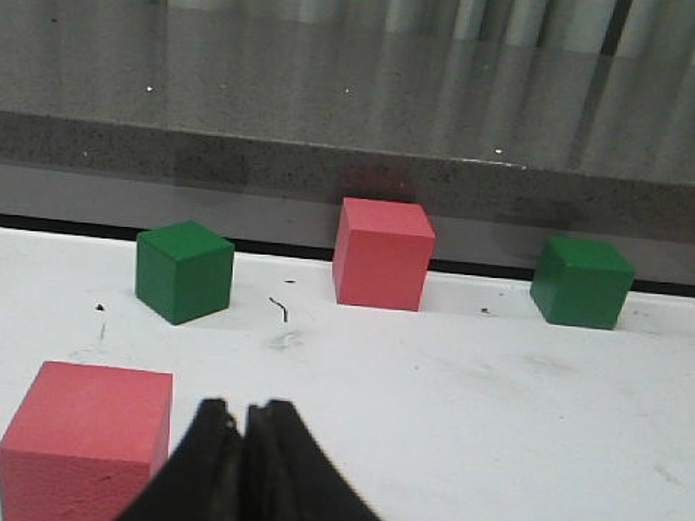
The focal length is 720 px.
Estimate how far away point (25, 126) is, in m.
0.55
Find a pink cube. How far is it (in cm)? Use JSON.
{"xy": [385, 243], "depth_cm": 49.7}
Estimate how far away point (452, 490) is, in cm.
36.4
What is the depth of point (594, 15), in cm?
106.5
